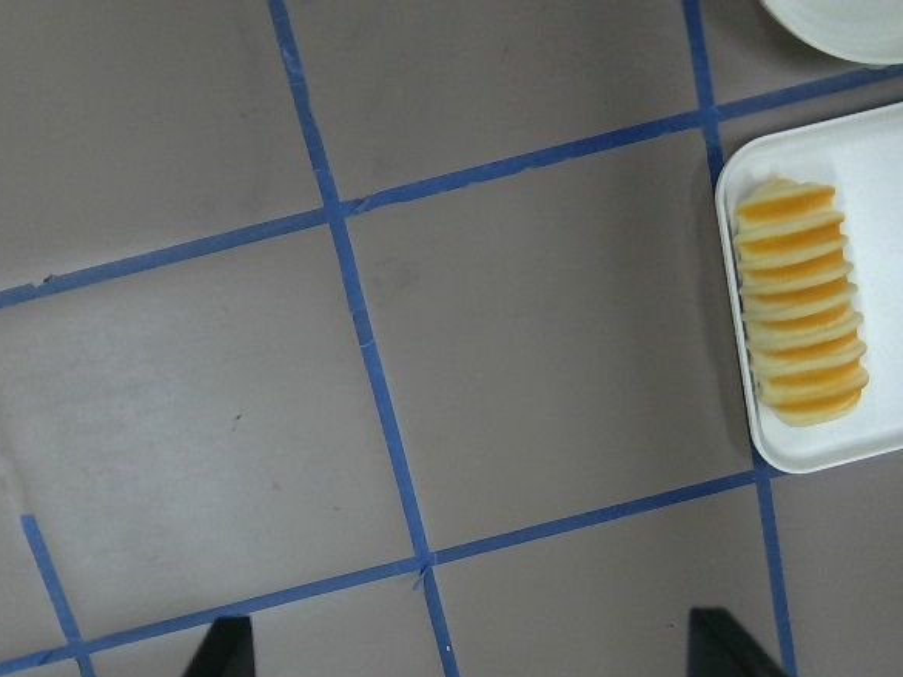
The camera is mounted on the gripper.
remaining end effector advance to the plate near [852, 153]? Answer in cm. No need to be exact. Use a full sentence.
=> The approach-axis offset between the TCP and the plate near [852, 153] is 31 cm.
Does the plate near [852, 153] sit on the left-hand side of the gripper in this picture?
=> no
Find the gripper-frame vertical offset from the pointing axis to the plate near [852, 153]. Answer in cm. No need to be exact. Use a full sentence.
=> For the arm to point straight at the plate near [852, 153], its up/down shift in the tool frame is 16 cm up.
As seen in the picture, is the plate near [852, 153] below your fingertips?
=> No.
